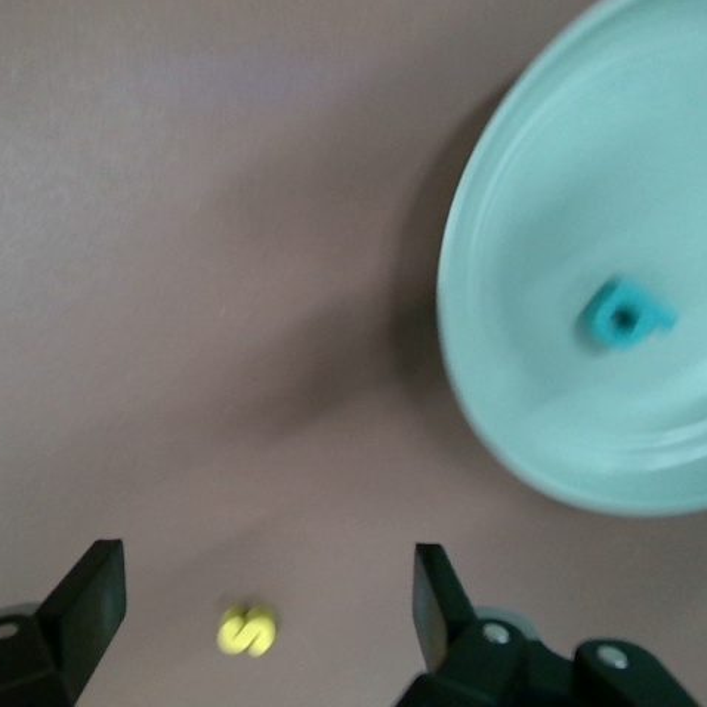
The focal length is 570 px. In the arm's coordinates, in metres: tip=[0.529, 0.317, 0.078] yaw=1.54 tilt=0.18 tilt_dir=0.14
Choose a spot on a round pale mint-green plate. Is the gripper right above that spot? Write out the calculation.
Round pale mint-green plate: at (621, 160)
Where the gripper would land: (277, 439)
Gap right in the image ≈ 0.130 m
Gap up in the image ≈ 0.111 m
Image right, in the arm's axes = (cos(yaw), sin(yaw)) = (cos(1.54), sin(1.54)) = (0.031, 1.000)
Image up, in the arm's axes = (-sin(yaw), cos(yaw)) = (-1.000, 0.031)
Move = gap right × image right + gap up × image up = 0.130 × (0.031, 1.000) + 0.111 × (-1.000, 0.031) = (-0.107, 0.133) m
Target = tip + move = (0.529, 0.317) + (-0.107, 0.133) = (0.422, 0.450) m
Length of the move = √((-0.107)² + 0.133²) = 0.171 m
Lined up (within 0.02 m)? 0.171 ≥ 0.02, so no
